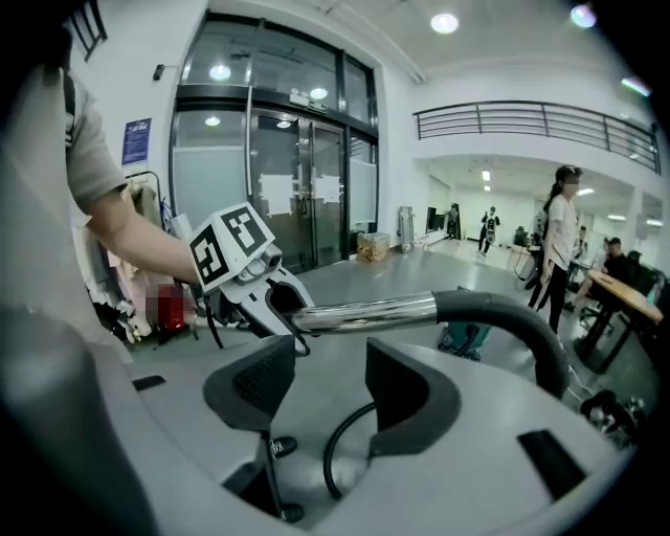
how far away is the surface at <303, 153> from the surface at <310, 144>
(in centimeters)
They're about 19.7 centimeters apart.
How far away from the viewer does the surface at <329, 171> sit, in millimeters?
2454 millimeters from the camera.
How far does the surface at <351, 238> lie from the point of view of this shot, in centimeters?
319.4 centimeters or so.
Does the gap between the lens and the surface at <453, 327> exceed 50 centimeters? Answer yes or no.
yes
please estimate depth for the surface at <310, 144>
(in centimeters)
Somewhere near 210.1 centimeters.
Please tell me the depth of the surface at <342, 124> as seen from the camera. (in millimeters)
It's about 2250 millimeters away.
